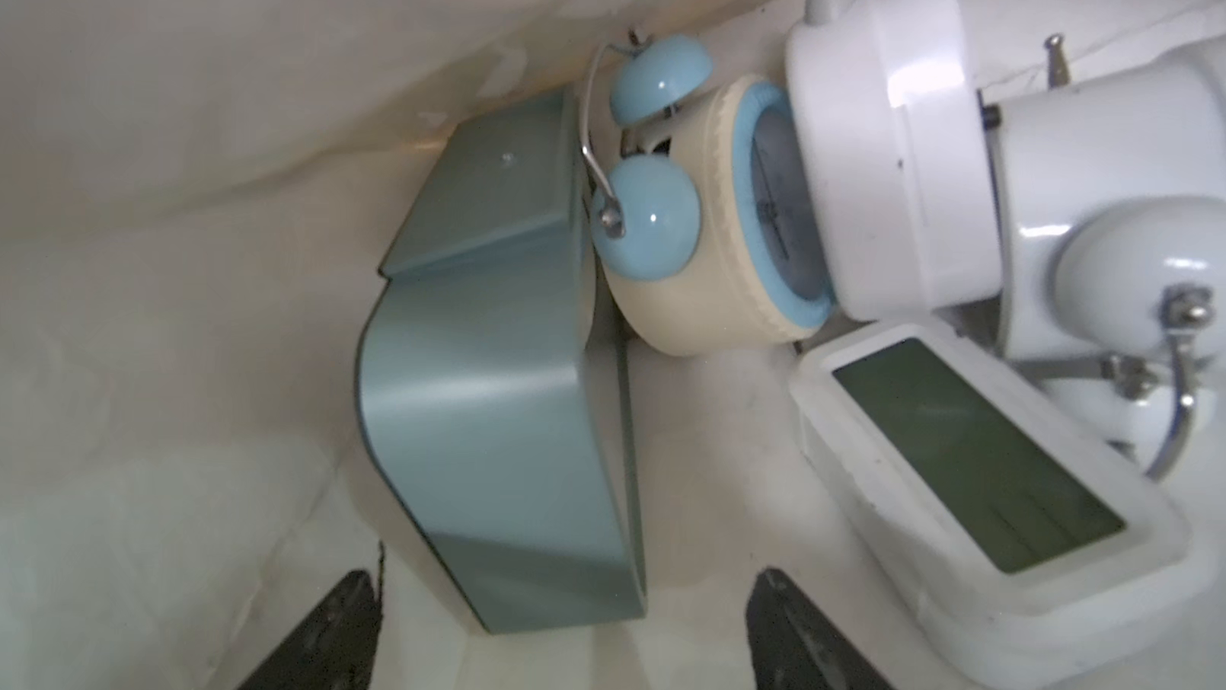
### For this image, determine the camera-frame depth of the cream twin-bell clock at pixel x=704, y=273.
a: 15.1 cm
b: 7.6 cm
a

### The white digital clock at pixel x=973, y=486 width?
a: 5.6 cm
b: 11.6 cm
a

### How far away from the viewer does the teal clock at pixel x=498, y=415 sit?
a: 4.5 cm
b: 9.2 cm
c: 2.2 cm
b

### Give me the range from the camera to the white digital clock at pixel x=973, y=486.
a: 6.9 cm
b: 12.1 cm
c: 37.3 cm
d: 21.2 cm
b

